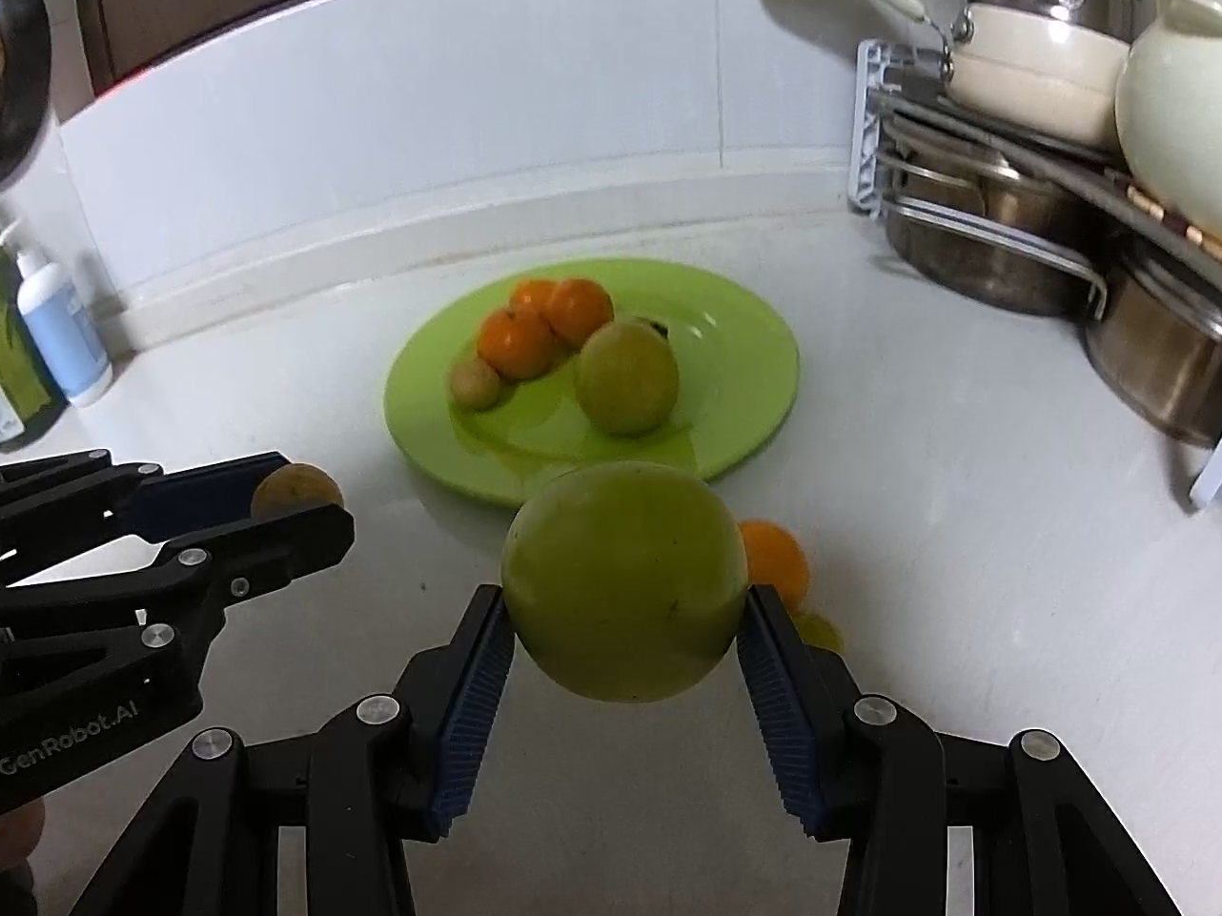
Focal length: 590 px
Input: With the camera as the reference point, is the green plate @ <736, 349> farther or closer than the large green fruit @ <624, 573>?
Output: farther
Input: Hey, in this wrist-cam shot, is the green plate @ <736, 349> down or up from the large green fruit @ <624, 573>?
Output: up
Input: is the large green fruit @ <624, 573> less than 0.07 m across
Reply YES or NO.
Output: YES
